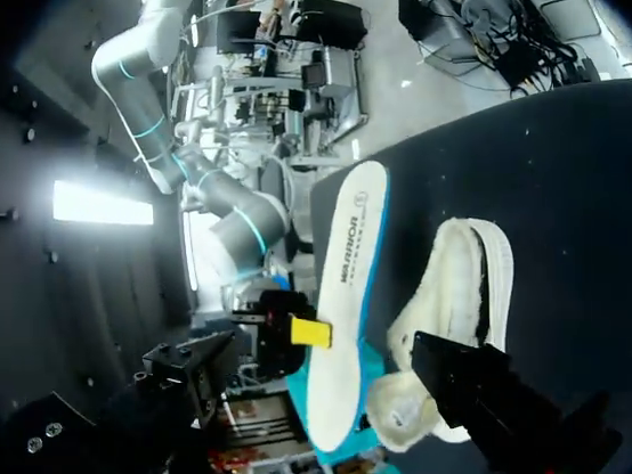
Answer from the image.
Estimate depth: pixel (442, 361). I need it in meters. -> 0.071 meters.
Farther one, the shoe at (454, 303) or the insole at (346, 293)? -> The shoe.
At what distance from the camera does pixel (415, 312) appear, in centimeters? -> 21.6 centimeters.
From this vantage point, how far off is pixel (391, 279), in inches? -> 15.2 inches.
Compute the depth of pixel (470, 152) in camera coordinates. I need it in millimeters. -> 215 millimeters.
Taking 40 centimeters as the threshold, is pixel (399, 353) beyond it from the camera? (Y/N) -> N.
